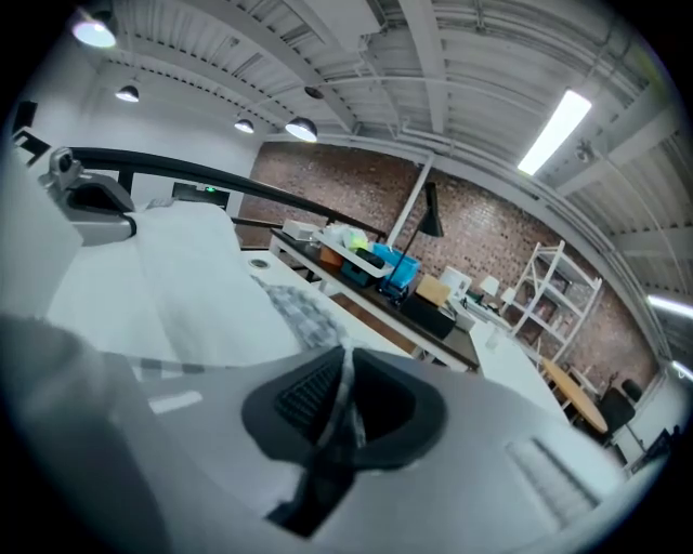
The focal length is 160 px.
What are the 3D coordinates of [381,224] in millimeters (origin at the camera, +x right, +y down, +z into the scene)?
(601, -827, 2864)

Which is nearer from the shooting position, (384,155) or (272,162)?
(384,155)

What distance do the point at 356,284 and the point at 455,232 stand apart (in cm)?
236.7

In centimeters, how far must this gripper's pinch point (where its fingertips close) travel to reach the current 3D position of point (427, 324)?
55.9

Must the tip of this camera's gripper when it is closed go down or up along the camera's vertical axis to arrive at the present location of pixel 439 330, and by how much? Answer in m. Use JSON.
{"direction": "down", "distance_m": 0.168}

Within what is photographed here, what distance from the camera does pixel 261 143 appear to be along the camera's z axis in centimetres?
463.0

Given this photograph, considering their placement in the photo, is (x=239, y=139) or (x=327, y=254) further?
(x=239, y=139)

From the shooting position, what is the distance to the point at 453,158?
2.12 m

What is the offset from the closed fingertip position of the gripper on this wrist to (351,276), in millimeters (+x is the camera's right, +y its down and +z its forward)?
(20, -27, 597)

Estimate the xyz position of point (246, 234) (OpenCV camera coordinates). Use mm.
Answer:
(-3748, -1329, 5402)

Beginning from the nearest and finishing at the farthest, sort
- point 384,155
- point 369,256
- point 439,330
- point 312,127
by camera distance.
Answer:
1. point 439,330
2. point 369,256
3. point 312,127
4. point 384,155

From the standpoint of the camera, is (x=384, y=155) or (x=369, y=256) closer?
(x=369, y=256)

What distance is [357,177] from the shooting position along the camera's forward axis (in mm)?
3028

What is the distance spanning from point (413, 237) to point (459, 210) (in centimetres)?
228.8

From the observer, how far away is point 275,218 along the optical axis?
439.6 centimetres

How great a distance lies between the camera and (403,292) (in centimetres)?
73.0

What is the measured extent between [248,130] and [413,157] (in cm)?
427.4

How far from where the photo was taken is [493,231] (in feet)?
6.49

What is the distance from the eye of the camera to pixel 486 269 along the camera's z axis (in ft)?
6.79

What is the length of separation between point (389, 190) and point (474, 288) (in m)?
2.18

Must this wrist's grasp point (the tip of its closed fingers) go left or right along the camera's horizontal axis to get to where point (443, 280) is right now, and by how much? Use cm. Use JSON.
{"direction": "right", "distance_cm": 66.7}

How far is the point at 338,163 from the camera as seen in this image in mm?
3218

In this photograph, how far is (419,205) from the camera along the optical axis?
2508 millimetres

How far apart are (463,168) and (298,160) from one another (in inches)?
152.42

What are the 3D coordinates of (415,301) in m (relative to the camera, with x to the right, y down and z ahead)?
(0.248, 0.115, 0.577)

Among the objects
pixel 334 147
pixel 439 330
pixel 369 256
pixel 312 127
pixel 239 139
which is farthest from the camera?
pixel 239 139

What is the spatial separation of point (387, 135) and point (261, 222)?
3240 millimetres
